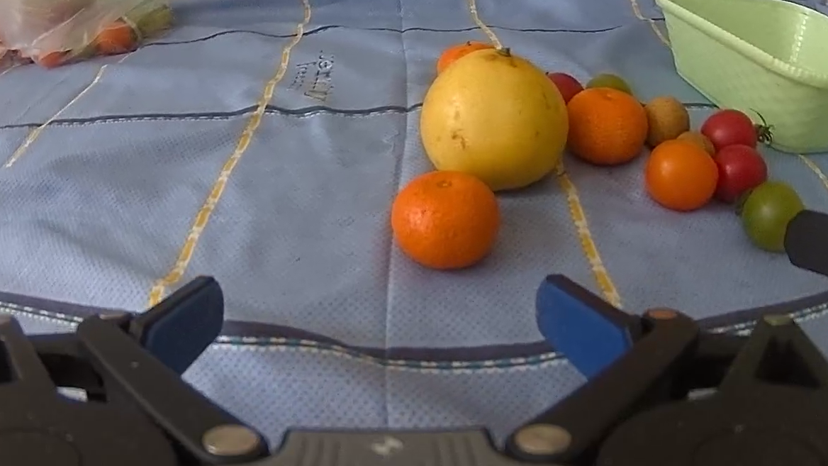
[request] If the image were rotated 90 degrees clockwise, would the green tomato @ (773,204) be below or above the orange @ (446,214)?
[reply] below
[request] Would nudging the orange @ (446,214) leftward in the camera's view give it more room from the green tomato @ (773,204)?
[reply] yes
